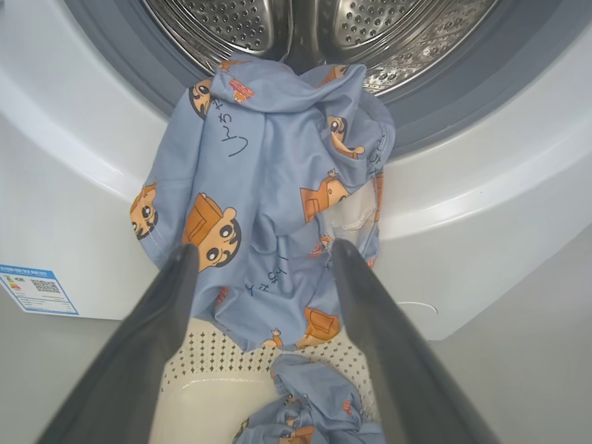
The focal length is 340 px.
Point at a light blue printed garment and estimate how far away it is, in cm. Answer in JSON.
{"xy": [276, 144], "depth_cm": 23.3}
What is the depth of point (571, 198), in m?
0.273
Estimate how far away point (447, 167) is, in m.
0.272
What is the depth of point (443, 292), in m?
0.379
